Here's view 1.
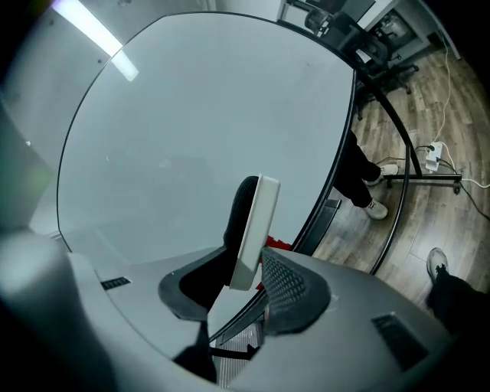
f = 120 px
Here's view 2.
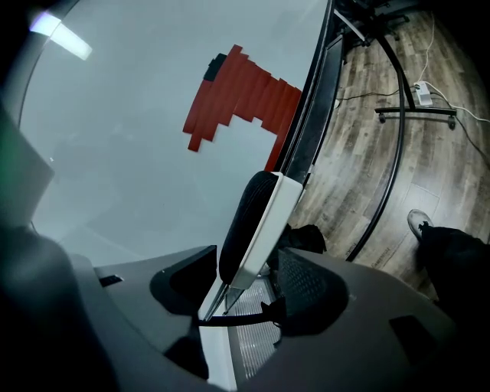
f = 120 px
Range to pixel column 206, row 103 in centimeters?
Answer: 8.3 cm
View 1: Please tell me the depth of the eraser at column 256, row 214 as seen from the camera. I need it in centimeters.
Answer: 10.1 cm
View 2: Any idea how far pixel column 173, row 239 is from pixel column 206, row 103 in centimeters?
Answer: 14.8 cm
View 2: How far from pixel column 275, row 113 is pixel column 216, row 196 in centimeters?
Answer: 10.0 cm
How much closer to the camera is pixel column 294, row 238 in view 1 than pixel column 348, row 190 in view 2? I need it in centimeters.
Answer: 46.6 cm
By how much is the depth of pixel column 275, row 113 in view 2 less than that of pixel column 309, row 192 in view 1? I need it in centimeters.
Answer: 7.9 cm
